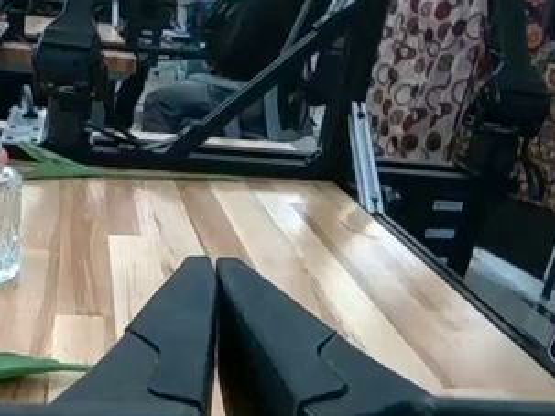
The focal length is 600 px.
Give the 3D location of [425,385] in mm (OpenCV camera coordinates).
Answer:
(99, 122, 438)

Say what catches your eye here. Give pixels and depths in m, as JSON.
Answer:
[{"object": "table", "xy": [165, 239], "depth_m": 0.576}]

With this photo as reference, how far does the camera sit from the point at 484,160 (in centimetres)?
92.9

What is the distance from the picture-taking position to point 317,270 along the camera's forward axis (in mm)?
575

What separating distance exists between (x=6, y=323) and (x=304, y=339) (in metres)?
0.383

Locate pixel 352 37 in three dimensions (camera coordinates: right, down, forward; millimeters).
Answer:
(94, -222, 793)

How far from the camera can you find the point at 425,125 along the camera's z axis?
3.629 m

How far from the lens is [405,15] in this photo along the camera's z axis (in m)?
3.856

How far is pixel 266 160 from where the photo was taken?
0.826m

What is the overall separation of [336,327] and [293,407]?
0.430 metres

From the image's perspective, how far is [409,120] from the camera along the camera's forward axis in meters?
3.768

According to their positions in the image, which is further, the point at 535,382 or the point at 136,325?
the point at 535,382

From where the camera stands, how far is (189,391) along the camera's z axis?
60 millimetres

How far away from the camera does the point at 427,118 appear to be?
3.618 m

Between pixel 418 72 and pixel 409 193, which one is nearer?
pixel 409 193

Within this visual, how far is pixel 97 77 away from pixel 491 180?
58.8 centimetres

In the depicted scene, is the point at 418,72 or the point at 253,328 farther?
the point at 418,72

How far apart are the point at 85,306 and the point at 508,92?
2.156ft
